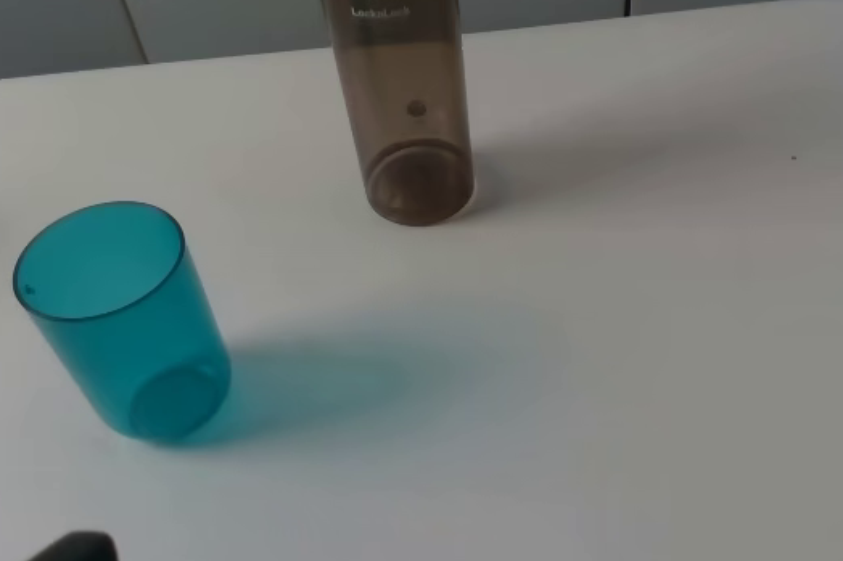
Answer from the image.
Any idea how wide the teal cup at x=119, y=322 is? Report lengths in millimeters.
Approx. 62 mm.
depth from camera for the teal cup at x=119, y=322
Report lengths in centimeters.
Approx. 36.8 cm.
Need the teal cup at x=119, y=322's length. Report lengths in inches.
Approx. 4.2 in.
